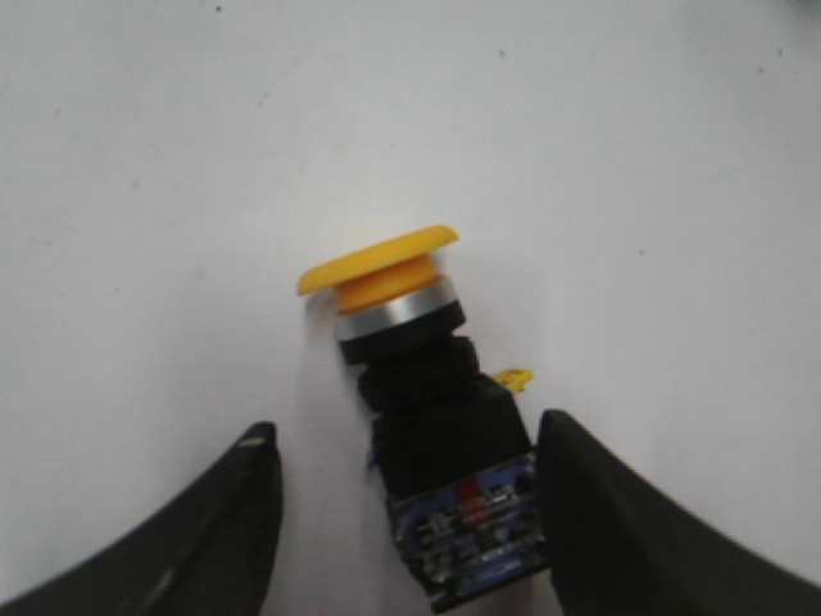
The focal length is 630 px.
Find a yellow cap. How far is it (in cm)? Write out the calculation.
Pixel: (375, 275)
Endpoints: (372, 247), (390, 297)
Size in pixels = √((390 - 372)² + (297 - 247)²) = 53 px
Real size ≈ 1.1 cm
Depth = focal length · real size / size in pixels = 630 · 1.1 / 53 = 13.1 cm
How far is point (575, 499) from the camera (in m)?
0.09
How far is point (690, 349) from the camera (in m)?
0.17
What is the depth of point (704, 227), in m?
0.17
